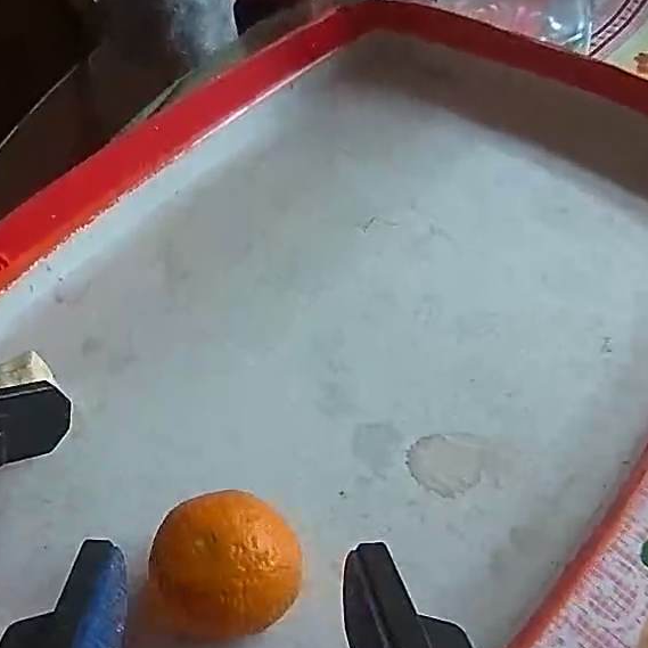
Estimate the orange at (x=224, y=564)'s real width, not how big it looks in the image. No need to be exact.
0.03 m

